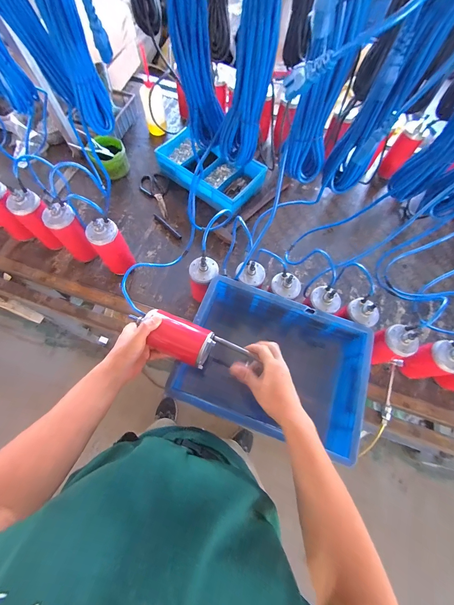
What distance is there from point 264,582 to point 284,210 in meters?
0.869

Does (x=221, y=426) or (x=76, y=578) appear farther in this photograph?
(x=221, y=426)

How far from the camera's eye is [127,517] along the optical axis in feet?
0.796

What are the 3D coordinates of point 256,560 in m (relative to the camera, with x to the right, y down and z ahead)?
(0.030, 0.258, 0.251)

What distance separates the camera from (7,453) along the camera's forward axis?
342 millimetres

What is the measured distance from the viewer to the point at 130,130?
0.974 metres

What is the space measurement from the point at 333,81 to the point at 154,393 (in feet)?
4.357

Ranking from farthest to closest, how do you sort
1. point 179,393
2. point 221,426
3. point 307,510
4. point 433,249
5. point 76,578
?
point 221,426 → point 433,249 → point 179,393 → point 307,510 → point 76,578

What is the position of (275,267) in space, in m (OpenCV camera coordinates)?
(0.152, -0.110, 0.793)

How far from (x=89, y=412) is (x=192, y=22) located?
60.1 cm

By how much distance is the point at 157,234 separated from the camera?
81.2 centimetres

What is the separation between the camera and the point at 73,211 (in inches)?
25.17

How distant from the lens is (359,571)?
0.306m

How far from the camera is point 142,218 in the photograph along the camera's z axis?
834mm

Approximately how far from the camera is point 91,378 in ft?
1.443

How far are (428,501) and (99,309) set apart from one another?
2.020 meters

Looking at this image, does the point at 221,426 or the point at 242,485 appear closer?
the point at 242,485

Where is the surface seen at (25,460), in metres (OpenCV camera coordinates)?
(-0.278, 0.218, 0.345)

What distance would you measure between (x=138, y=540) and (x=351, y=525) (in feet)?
0.917

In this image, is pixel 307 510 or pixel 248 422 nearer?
pixel 307 510

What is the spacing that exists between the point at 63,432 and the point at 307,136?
0.607 m

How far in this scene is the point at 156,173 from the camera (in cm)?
91.7

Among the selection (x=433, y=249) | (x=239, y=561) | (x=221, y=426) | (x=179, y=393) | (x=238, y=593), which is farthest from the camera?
(x=221, y=426)
